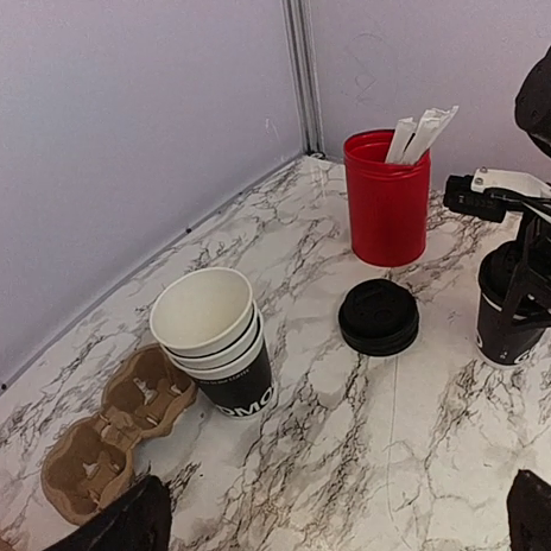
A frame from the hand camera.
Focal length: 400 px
Q: How far forward along the tool axis does the takeout coffee located at (510,342) sit relative to the gripper's fingertips (cm)? Number only.
A: 24.1
Q: How far forward along the tool axis does the cardboard cup carrier located at (119,434) sit relative to the gripper's fingertips (cm)? Number only.
A: 18.8
Q: hmm, the takeout coffee located at (510,342)... left of my hand or right?
A: right
Q: In this wrist-cam shot, is the cardboard cup carrier located at (119,434) right of the fingers? Answer yes or no.
A: no
